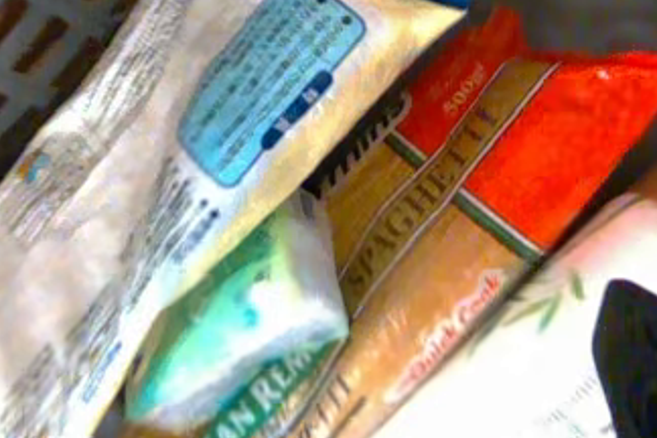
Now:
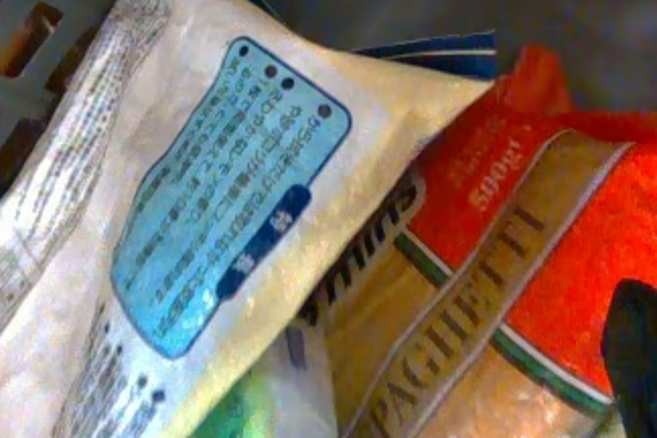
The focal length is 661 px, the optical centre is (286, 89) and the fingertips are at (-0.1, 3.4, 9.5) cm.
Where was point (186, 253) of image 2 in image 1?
[240, 115]
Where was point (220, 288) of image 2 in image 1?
[263, 140]
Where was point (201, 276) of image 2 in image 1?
[251, 130]
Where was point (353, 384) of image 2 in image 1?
[350, 235]
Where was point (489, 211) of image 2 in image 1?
[457, 115]
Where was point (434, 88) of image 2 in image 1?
[426, 11]
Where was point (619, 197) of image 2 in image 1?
[549, 100]
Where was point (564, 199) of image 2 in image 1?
[511, 103]
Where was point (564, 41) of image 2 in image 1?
[525, 5]
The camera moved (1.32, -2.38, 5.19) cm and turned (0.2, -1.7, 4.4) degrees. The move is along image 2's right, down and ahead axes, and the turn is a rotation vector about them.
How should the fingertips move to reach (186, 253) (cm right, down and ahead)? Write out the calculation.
Same point in image 1: (240, 115)
Lens distortion: small
With the camera's turn undone = (240, 115) rotated by (-0.2, 1.7, -4.4) degrees = (262, 120)
Parallax in y = 120 - 253 = -133 px
Pixels from centre = 120 - 89 = 31 px
Depth = (focal length * move down - pixels from centre * move ahead) / parallax = (661 * (-2.38) - 31 * 5.19) / (-133) = (-1573.18 - 160.89) / (-133) = -1734.07 / (-133) = 13.0 cm
Right of the camera = (x - centre x) * depth / focal length = (186 - 286) * 13.0 / 661 = -2.0 cm
Down from the camera = (y - centre y) * depth / focal length = (253 - 89) * 13.0 / 661 = 3.2 cm
From the fingertips = (right, down, depth) - fingertips = (-2.0, 3.2, 13.0) - (-0.1, 3.4, 9.5) = (-1.9, -0.2, 3.5) cm
If I closed now, would that point be between the fingertips? no
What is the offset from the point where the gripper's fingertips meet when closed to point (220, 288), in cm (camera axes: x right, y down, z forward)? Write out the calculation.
Same point in image 1: (263, 140)
Lens distortion: small
With the camera's turn undone = (263, 140) rotated by (-0.2, 1.7, -4.4) degrees = (287, 143)
Parallax in y = 143 - 288 = -145 px
Pixels from centre = 143 - 89 = 54 px
Depth = (focal length * move down - pixels from centre * move ahead) / parallax = (661 * (-2.38) - 54 * 5.19) / (-145) = (-1573.18 - 280.26) / (-145) = -1853.44 / (-145) = 12.8 cm
Right of the camera = (x - centre x) * depth / focal length = (220 - 286) * 12.8 / 661 = -1.3 cm
Down from the camera = (y - centre y) * depth / focal length = (288 - 89) * 12.8 / 661 = 3.9 cm
From the fingertips = (right, down, depth) - fingertips = (-1.3, 3.9, 12.8) - (-0.1, 3.4, 9.5) = (-1.2, 0.5, 3.3) cm
If I closed now, would that point be between the fingertips? no
